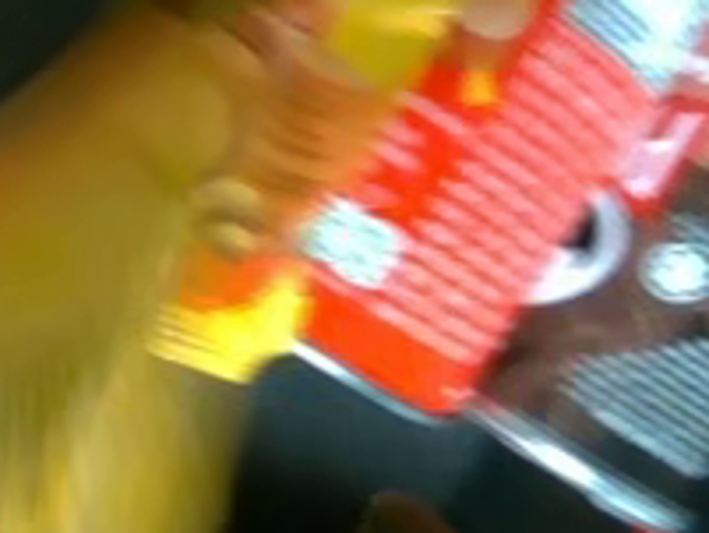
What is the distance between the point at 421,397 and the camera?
0.653ft

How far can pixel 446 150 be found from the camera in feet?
0.602

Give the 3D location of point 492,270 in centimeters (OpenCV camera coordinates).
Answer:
(2.1, 0.0, 19.6)

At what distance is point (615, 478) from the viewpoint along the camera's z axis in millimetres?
232

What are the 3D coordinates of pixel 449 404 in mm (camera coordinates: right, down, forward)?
(14, 23, 205)

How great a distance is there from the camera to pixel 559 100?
7.44 inches

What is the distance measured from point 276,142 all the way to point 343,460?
0.467 feet

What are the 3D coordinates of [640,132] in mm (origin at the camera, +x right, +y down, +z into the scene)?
(46, -23, 208)

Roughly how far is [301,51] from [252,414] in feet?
0.424

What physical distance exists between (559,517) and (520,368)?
0.068 metres

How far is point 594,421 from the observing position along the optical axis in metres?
0.230

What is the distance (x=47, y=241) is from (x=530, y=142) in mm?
82

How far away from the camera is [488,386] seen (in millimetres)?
232

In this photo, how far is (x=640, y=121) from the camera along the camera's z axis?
0.670ft

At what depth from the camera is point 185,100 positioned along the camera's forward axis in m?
0.148

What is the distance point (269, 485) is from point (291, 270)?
0.117m

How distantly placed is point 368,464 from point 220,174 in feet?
0.487

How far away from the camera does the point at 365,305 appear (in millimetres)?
186
